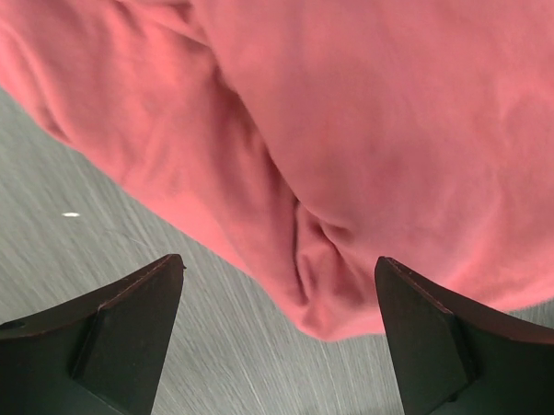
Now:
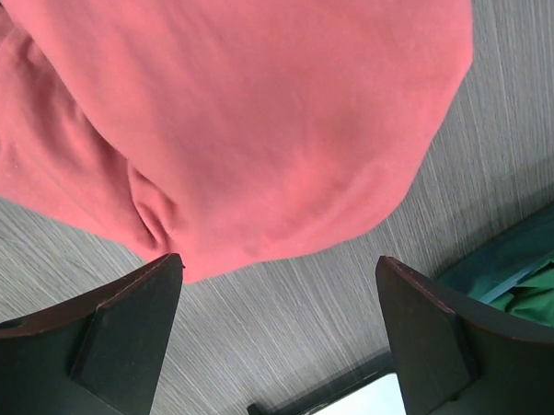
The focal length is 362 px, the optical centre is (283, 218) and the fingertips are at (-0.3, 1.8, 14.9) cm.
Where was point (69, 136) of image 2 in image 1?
[242, 168]
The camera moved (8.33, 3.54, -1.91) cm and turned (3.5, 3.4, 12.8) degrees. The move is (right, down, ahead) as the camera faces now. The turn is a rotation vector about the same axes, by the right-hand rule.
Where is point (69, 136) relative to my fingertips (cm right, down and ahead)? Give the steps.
In image 1: (242, 168)
Lens distortion: small
Without the rotation = (242, 168) rotated by (-3.5, -3.4, -12.8) degrees = (213, 203)
Parallax in x = 213 - 69 = 144 px
Pixels from centre = 213 - 283 = -70 px
Depth = (focal length * move right - pixels from centre * move ahead) / parallax = (362 * 8.33 - (-70) * (-1.91)) / 144 = (3015.46 - 133.7) / 144 = 2881.76 / 144 = 20.0 cm
Right of the camera ≈ -12.0 cm
Down from the camera ≈ -4.6 cm
Offset = (right, down, depth) - fingertips = (-12.0, -4.6, 20.0) - (-0.3, 1.8, 14.9) = (-11.7, -6.4, 5.1) cm
If I closed now, would that point be between the fingertips? no
